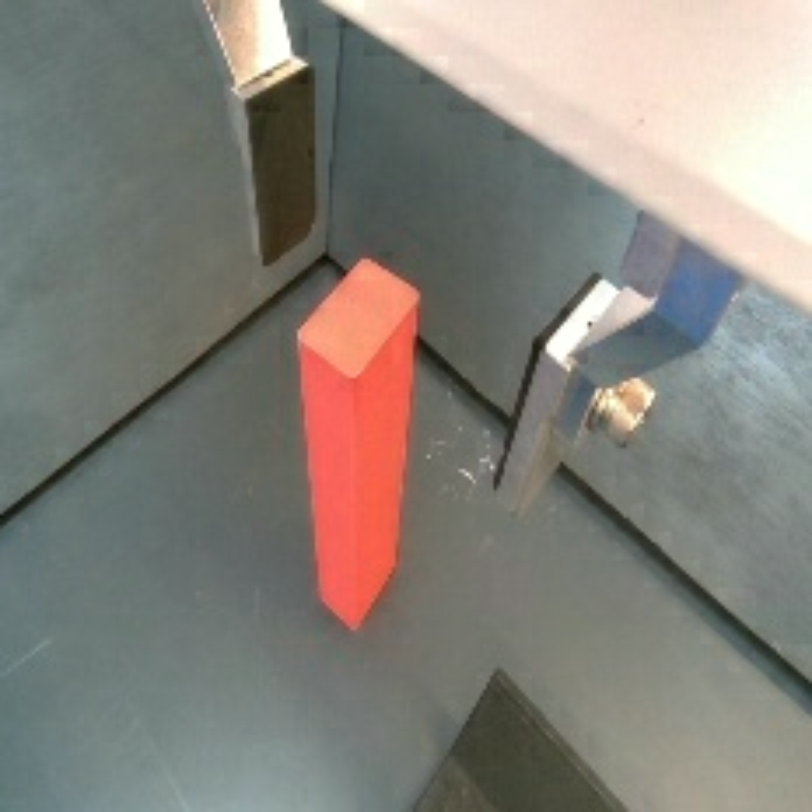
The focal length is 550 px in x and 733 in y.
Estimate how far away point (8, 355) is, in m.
0.319
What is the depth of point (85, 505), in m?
0.333
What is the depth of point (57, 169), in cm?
32.8
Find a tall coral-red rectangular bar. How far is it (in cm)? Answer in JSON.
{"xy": [355, 439], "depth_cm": 19.7}
